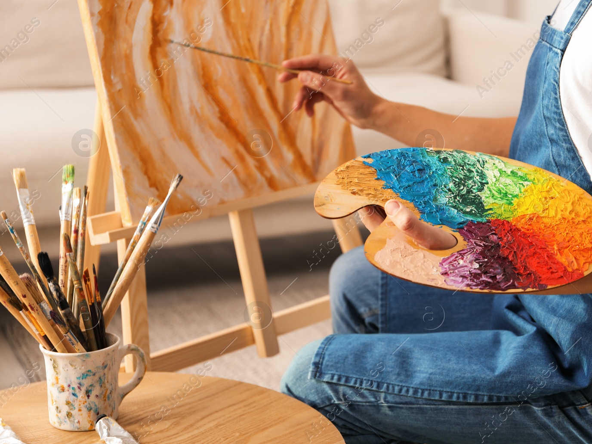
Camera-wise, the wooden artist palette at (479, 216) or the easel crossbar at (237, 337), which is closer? wooden artist palette
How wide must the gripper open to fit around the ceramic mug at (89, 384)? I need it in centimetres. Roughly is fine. 12
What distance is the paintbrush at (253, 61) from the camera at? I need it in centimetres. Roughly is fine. 143
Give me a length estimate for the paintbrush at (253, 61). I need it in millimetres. 299
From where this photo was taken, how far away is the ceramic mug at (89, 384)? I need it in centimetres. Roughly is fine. 103
